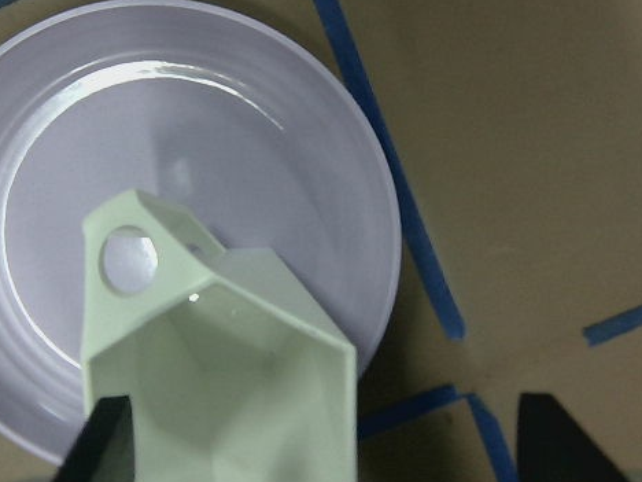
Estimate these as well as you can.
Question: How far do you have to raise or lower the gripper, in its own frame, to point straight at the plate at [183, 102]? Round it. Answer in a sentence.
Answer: That's 8 centimeters up, gripper frame.

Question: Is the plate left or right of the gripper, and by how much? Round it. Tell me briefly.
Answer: 5 centimeters to the left or so.

